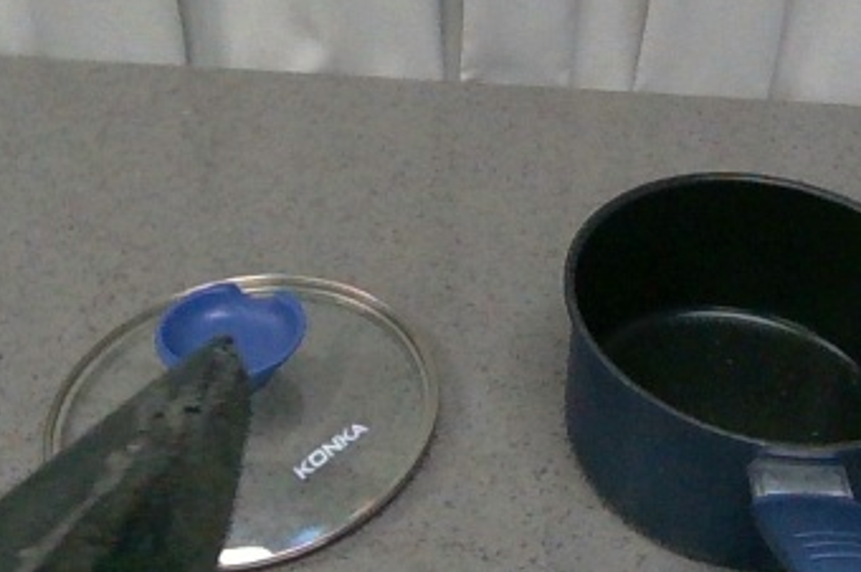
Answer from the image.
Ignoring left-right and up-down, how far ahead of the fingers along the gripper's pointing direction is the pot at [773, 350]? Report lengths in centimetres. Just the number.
32.0

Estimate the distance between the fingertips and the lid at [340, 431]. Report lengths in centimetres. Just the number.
37.7

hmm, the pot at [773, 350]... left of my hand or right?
right

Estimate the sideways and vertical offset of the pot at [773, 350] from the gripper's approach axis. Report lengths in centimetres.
right: 9.9 and down: 25.7

